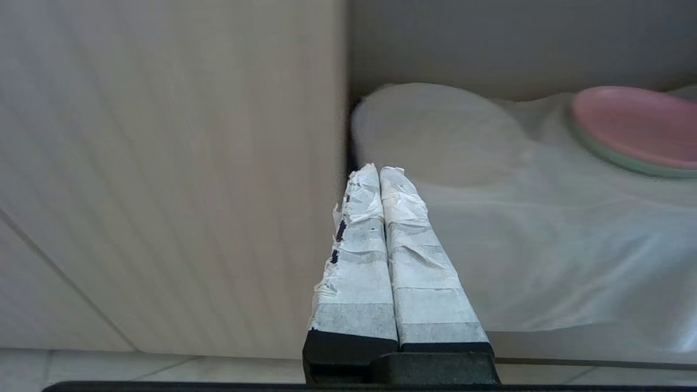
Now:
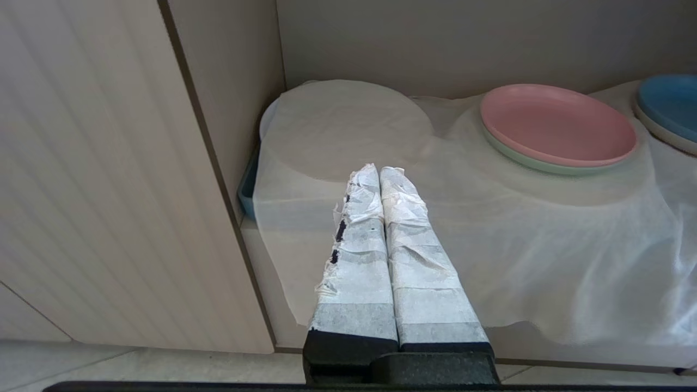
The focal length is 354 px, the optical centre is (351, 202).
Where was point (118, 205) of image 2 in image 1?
[228, 214]
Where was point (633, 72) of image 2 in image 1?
out of view
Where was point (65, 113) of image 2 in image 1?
[201, 123]
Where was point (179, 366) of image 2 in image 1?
[241, 373]
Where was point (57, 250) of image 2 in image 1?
[150, 260]
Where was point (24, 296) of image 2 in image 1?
[102, 306]
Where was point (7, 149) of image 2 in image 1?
[131, 160]
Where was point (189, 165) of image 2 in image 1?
[314, 173]
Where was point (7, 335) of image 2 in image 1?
[71, 345]
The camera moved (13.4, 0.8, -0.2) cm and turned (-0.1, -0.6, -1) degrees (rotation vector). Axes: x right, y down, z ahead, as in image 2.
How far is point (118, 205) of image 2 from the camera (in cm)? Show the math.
Same point in image 1: (228, 214)
Lens distortion: small
Corrected for the turn = (228, 214) rotated by (0.1, 0.6, 1) degrees = (232, 211)
Disparity in x = 232 - 118 = 114 px
Pixels from centre = 232 - 351 = -119 px
Depth = (focal length * move right - pixels from centre * move ahead) / disparity = (354 * 13.4 - (-119) * (-0.2)) / 114 = (4743.6 - 23.8) / 114 = 4719.8 / 114 = 41.4 cm
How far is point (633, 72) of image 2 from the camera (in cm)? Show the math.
Same point in image 1: out of view, so can't triangulate
Depth by eye ≈ 63.1 cm
